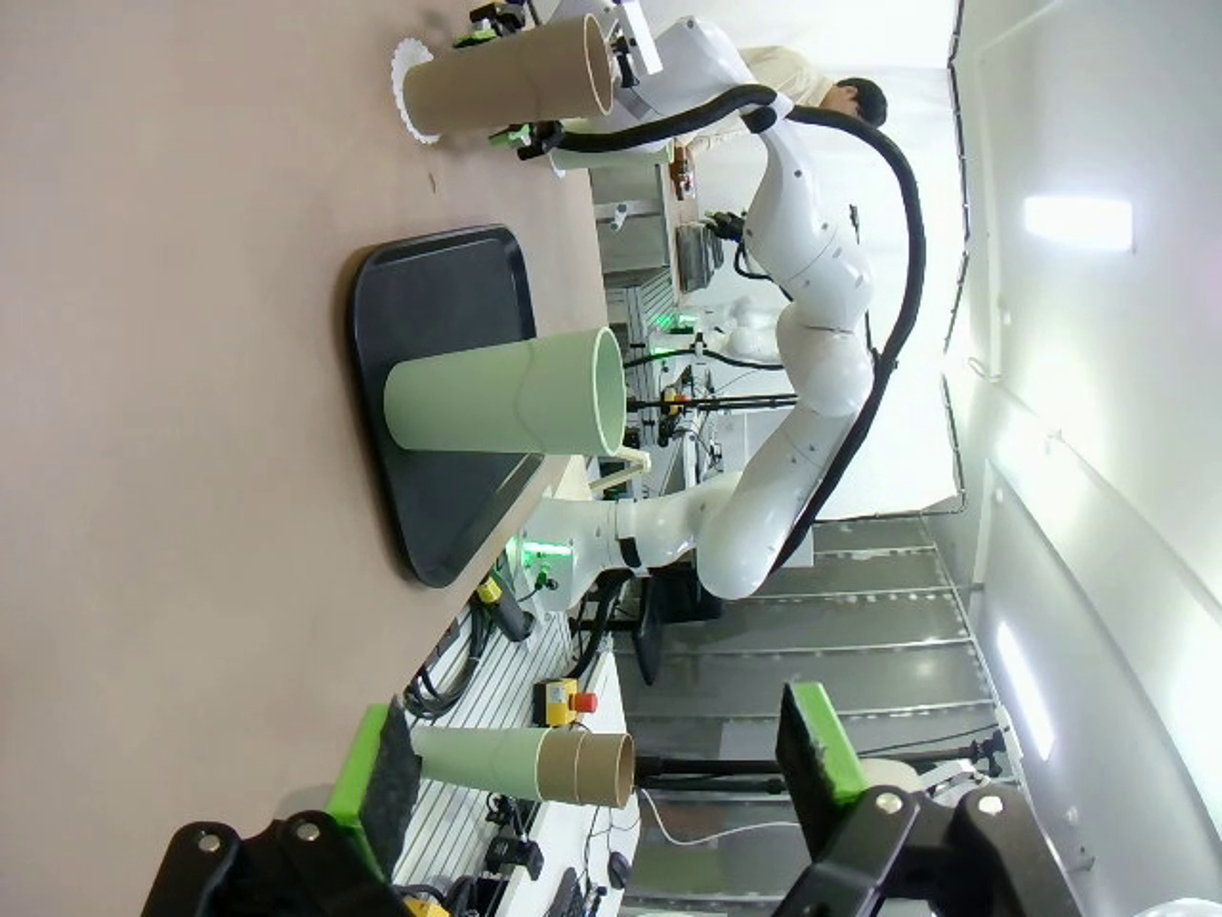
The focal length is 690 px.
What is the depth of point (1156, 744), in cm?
179.1
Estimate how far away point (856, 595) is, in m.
4.349
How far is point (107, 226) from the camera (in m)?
0.235
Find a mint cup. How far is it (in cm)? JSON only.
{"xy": [548, 396], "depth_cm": 41.7}
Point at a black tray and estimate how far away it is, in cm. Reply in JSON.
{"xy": [434, 295], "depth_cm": 56.0}
